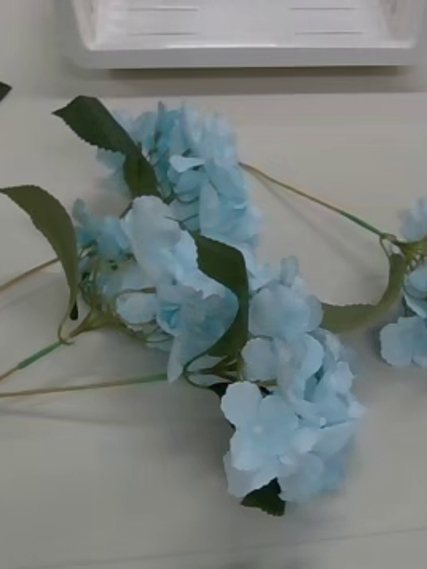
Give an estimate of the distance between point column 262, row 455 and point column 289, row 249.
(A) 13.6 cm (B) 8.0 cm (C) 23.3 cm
C
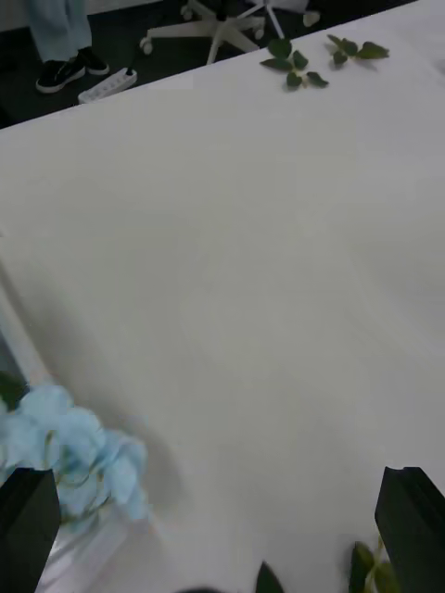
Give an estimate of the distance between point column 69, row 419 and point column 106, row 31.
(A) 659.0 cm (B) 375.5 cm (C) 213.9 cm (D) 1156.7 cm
C
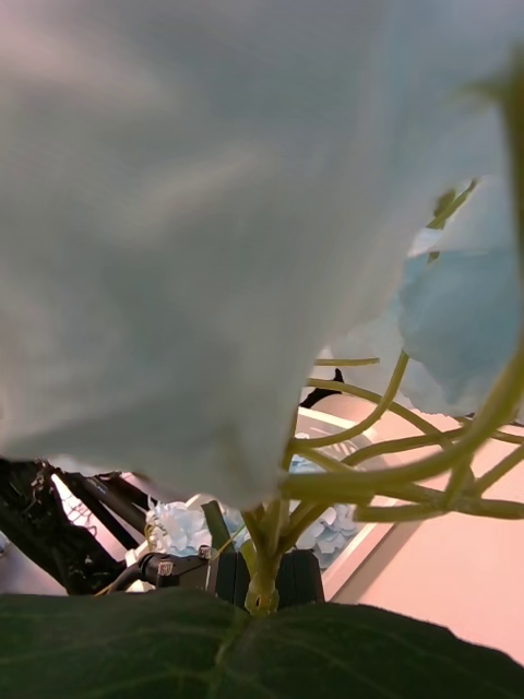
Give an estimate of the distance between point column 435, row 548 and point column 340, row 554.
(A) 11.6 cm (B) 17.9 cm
A
